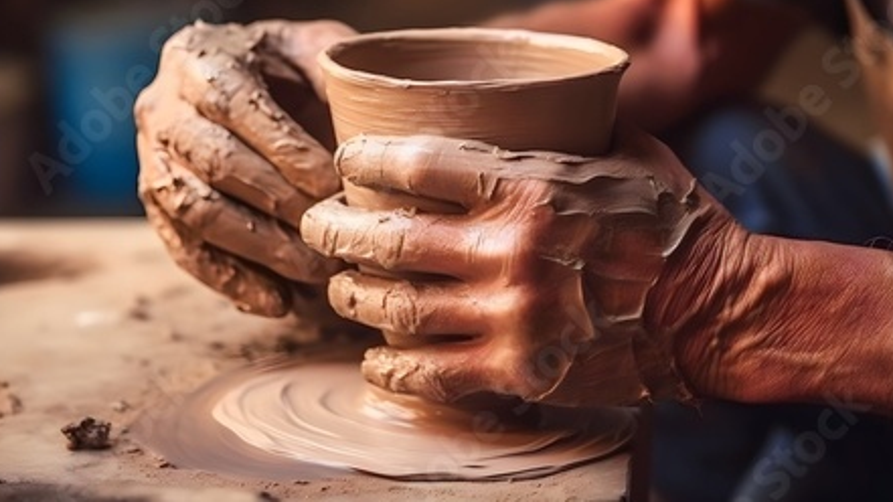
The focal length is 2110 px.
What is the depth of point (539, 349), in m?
0.69
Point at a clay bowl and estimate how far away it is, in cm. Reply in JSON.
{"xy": [472, 94], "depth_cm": 69.0}
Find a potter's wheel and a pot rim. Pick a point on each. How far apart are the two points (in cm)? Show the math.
Potter's wheel: at (367, 428), depth: about 73.6 cm
Pot rim: at (472, 35), depth: about 76.7 cm
Gap in the image plane: about 14.3 cm
Depth gap = 76.7 - 73.6 = 3.1 cm
Straight-line distance = sqrt(gap in the image plane^2 + depth gap^2) = sqrt(14.3^2 + 3.1^2) = 14.6 cm
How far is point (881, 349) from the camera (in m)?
0.71
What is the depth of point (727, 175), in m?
1.01
